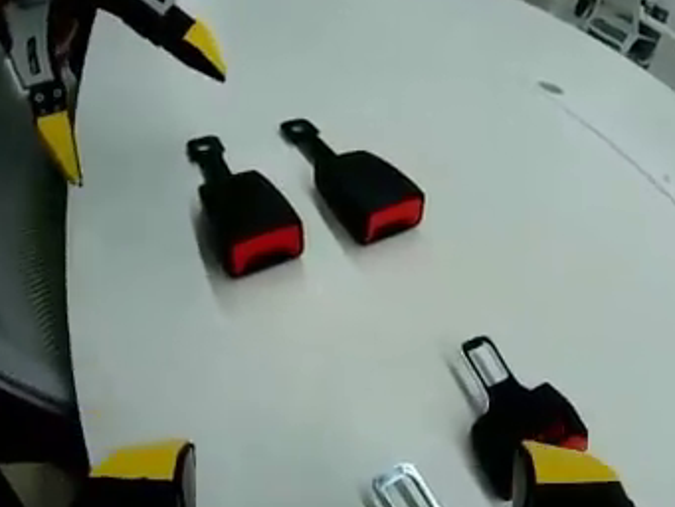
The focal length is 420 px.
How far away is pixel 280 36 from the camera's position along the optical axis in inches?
20.75

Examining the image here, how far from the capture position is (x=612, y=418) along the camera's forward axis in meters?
0.207

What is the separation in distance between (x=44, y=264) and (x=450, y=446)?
0.285 m

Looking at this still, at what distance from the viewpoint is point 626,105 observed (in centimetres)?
57.9

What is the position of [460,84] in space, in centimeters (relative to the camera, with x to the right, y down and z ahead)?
(15.5, -21.5, 48.5)

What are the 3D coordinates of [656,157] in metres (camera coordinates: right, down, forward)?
(0.463, -0.147, 0.470)

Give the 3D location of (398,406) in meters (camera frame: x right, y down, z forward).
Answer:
(0.032, 0.079, 0.205)

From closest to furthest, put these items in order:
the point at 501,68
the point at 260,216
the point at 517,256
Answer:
the point at 260,216
the point at 517,256
the point at 501,68

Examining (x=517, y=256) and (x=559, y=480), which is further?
(x=517, y=256)

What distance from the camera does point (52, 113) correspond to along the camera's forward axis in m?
0.213

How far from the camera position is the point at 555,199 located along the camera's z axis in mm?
363

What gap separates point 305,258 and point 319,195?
0.214 ft

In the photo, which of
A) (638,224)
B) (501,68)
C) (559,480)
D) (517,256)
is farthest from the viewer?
(501,68)

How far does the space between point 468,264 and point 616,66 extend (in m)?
0.777

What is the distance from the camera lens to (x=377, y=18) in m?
0.612

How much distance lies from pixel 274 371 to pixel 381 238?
0.395 feet

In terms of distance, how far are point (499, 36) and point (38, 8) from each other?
0.710 metres

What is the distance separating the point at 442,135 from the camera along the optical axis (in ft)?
1.314

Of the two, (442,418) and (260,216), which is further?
(260,216)

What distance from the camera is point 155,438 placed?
175 millimetres

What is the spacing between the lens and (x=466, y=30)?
2.067 feet

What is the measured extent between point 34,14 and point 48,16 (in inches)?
0.40

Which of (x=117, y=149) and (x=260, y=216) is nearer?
(x=260, y=216)
